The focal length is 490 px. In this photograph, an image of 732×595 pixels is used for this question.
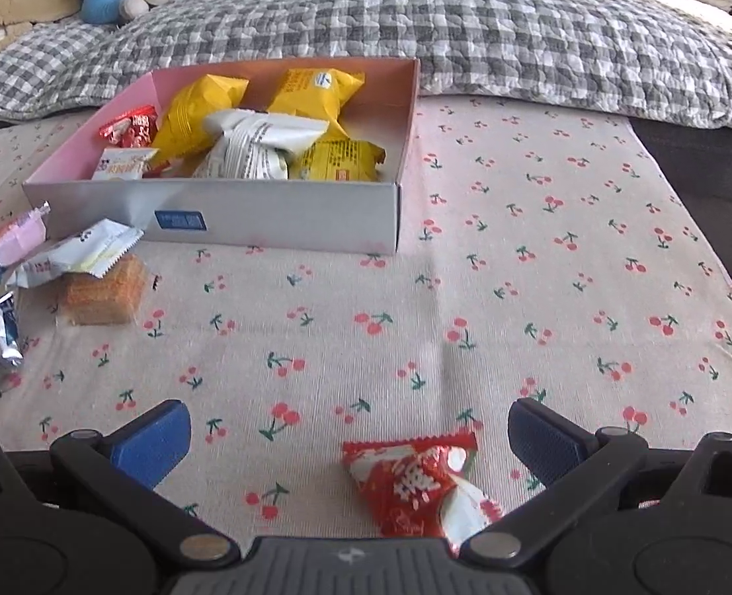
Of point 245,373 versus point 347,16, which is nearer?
point 245,373

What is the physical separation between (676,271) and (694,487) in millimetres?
234

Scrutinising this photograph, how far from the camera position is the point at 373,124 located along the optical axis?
14.71 inches

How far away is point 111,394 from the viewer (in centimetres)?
20.7

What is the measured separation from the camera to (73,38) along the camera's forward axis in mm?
567

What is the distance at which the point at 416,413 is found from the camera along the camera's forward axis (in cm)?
19.9

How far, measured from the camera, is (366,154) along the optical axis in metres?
0.293

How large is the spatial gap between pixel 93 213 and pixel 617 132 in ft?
1.353

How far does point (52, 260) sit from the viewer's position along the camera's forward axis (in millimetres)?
227

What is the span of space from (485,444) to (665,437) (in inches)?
3.30

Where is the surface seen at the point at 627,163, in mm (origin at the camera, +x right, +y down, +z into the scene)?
(203, -102, 333)

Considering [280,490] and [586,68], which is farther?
[586,68]

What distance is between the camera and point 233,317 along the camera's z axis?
0.238 meters

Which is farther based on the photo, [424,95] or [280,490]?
[424,95]

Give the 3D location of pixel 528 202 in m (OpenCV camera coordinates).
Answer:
(0.104, -0.060, 0.298)

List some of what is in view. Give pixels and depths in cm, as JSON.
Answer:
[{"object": "red-and-white snack packet", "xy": [416, 484], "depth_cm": 14.3}, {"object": "snack box", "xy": [287, 213], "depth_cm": 25.6}, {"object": "table", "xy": [486, 263], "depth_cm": 26.1}]

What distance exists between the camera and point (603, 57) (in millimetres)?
376

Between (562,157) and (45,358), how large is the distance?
1.191 feet
